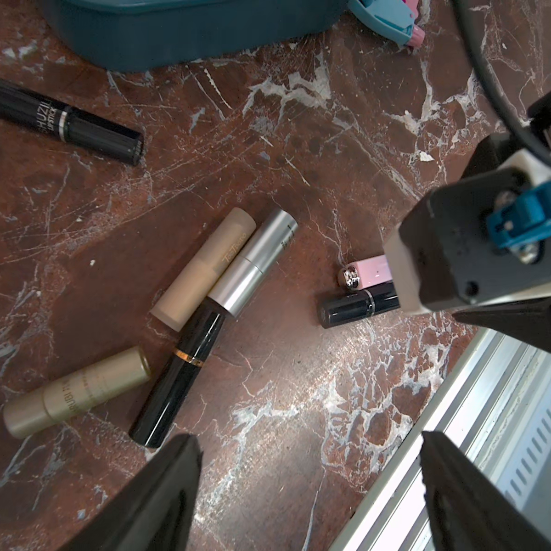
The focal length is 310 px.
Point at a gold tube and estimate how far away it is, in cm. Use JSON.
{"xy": [76, 394], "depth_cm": 16.2}
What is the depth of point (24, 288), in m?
0.175
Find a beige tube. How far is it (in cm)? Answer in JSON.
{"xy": [203, 281], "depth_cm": 19.3}
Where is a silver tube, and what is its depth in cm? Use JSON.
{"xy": [255, 262], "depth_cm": 20.3}
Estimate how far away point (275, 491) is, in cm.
20.9
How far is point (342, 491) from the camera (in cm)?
22.5
